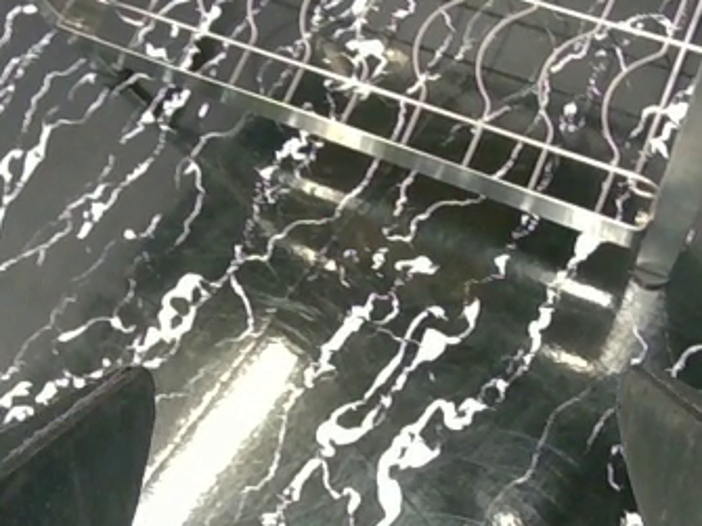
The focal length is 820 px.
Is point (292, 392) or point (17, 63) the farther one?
point (17, 63)

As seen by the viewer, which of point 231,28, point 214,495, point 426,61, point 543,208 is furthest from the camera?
point 231,28

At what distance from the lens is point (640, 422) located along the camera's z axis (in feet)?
0.45

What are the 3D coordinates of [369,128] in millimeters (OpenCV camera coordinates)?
(12, -85, 522)

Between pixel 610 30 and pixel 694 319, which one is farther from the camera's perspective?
pixel 610 30

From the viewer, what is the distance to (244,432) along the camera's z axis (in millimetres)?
482

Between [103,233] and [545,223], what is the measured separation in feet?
0.93

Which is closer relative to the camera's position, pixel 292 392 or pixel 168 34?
pixel 292 392

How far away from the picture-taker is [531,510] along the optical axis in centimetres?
43.2

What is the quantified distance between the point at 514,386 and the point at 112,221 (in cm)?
28.0

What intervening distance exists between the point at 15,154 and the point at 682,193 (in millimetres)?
442

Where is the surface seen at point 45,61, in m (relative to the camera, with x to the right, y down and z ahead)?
(-0.217, -0.143, 0.595)

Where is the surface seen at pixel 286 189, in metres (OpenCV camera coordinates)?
(-0.040, -0.046, 0.521)

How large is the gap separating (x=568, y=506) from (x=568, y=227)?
0.15m

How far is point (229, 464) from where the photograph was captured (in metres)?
0.48

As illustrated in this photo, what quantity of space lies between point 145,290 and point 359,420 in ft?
0.53

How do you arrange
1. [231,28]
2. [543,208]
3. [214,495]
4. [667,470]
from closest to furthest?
[667,470] → [543,208] → [214,495] → [231,28]

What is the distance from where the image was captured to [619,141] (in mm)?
481

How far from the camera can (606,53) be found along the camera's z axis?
1.637ft

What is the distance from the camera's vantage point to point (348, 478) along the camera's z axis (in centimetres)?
45.9

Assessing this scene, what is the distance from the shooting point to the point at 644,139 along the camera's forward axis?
0.48m

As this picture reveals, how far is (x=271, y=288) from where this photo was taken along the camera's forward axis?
504mm

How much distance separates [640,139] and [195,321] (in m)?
0.29
